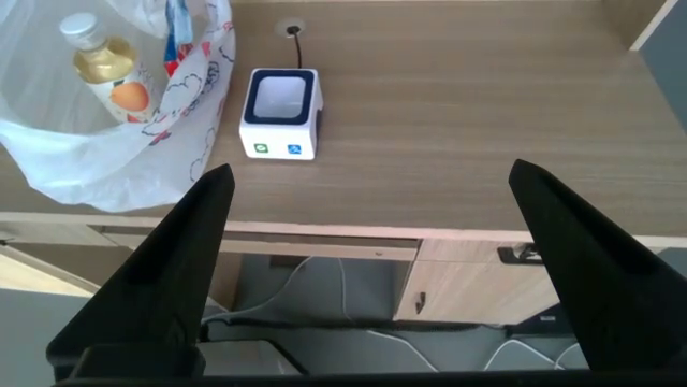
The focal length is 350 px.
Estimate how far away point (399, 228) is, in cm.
42.1
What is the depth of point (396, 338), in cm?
102.2
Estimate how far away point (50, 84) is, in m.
0.405
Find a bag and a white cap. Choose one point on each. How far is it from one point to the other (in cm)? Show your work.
Bag: at (125, 167), depth ≈ 39.6 cm
White cap: at (82, 31), depth ≈ 37.5 cm
Difference in the image plane ≈ 14.9 cm
Depth difference = 39.6 - 37.5 = 2.1 cm
Straight-line distance = √(difference in the image plane² + depth difference²) = √(14.9² + 2.1²) = 15.0 cm
